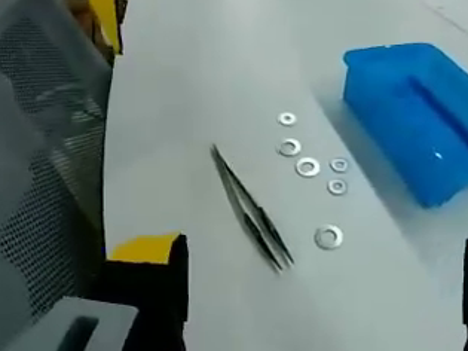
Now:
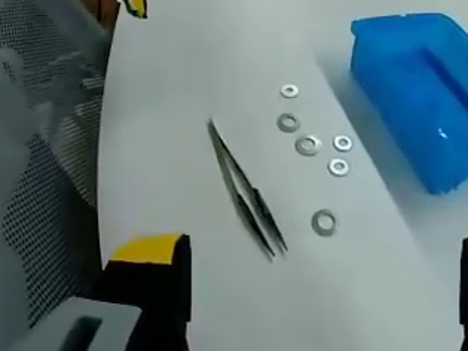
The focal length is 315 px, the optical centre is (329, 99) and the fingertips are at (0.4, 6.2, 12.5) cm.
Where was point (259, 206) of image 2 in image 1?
[264, 223]
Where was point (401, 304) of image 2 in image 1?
[404, 310]
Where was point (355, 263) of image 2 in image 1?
[356, 276]
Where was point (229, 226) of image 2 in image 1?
[237, 243]
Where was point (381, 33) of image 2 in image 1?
[371, 63]
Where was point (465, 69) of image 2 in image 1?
[451, 93]
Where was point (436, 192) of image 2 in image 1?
[429, 206]
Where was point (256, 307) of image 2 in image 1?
[265, 317]
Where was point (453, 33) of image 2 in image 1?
[439, 60]
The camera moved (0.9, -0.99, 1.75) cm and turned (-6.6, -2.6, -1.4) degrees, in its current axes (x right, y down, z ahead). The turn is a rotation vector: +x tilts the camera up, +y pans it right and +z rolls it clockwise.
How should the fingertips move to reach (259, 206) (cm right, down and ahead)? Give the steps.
Match in image 1: (264, 223)
Lens distortion: too large to triangulate
Depth ~ 20.4 cm
Right of the camera ~ -4.8 cm
Down from the camera ~ 7.3 cm
Offset = (right, down, depth) - fingertips = (-4.8, 7.3, 20.4) - (0.4, 6.2, 12.5) = (-5.2, 1.1, 7.9) cm
Would closing now pinch that exact spot? no
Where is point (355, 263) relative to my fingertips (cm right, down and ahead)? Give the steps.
Match in image 1: (356, 276)
Lens distortion: noticeable, but triangulation still works here
Corrected for the turn = (356, 276) rotated by (6.6, 2.6, 1.4) degrees = (365, 232)
Parallax in y = 232 - 263 = -31 px
Pixels from centre = 232 - 99 = 133 px
Depth = (focal length * move down - pixels from centre * move ahead) / parallax = (315 * (-0.99) - 133 * 1.75) / (-31) = (-311.85 - 232.75) / (-31) = -544.6 / (-31) = 17.6 cm
Right of the camera ~ 1.6 cm
Down from the camera ~ 10.2 cm
Offset = (right, down, depth) - fingertips = (1.6, 10.2, 17.6) - (0.4, 6.2, 12.5) = (1.2, 4.0, 5.1) cm
Would closing now pinch that exact spot? no
